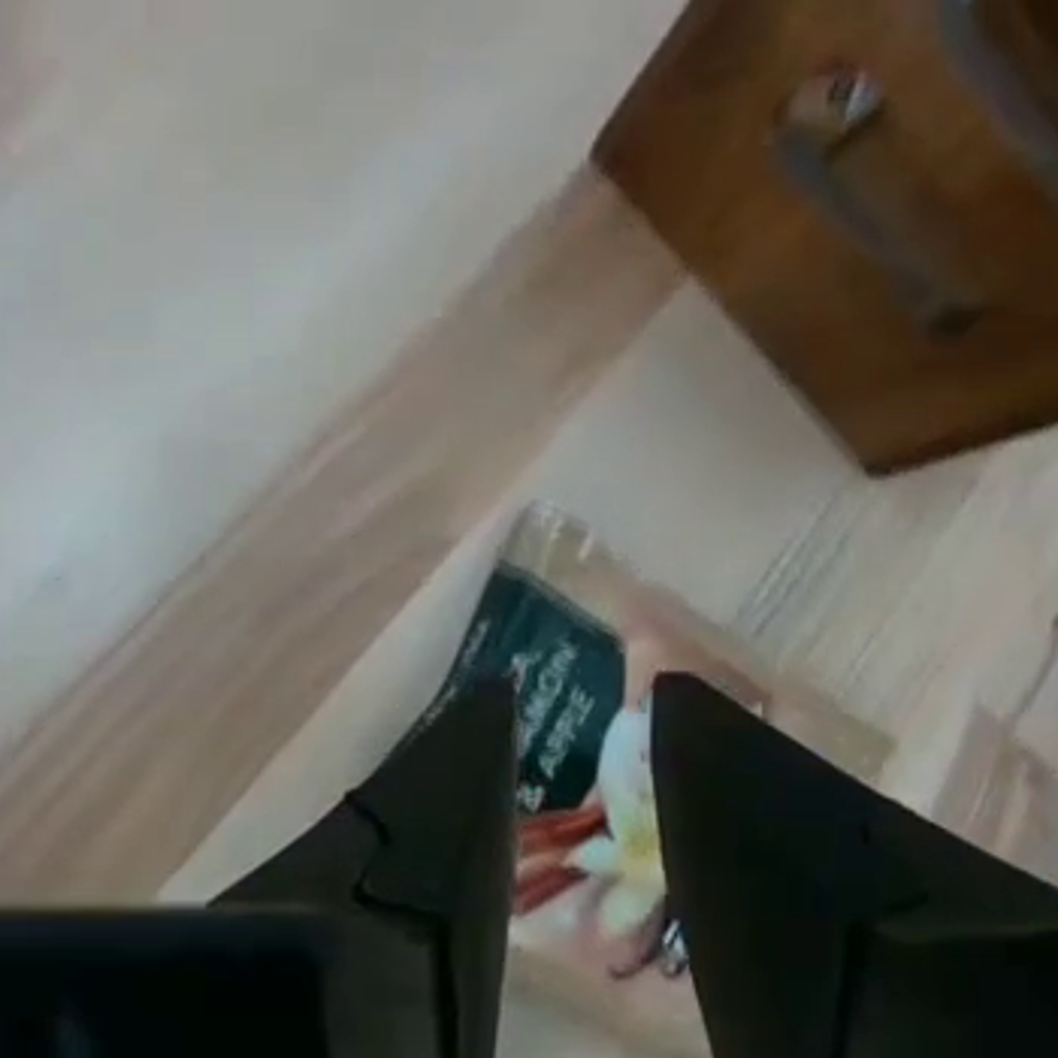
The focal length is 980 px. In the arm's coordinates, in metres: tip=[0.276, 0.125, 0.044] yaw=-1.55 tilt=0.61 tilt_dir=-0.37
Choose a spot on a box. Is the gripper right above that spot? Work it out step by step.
Box: at (554, 672)
Going straight down, the gripper lands at: (490, 738)
Gap right in the image ≈ 0.009 m
Gap up in the image ≈ 0.010 m
Image right, in the arm's axes = (cos(yaw), sin(yaw)) = (cos(-1.55), sin(-1.55)) = (0.021, -1.000)
Image up, in the arm's axes = (-sin(yaw), cos(yaw)) = (1.000, 0.021)
Move = gap right * image right + gap up * image up = 0.009 * (0.021, -1.000) + 0.010 * (1.000, 0.021) = (0.010, -0.009) m
Target = tip + move = (0.276, 0.125) + (0.010, -0.009) = (0.286, 0.116) m
Length of the move = sqrt(0.010^2 + (-0.009)^2) = 0.013 m
Lined up (within 0.02 m)? 0.013 < 0.02, so yes
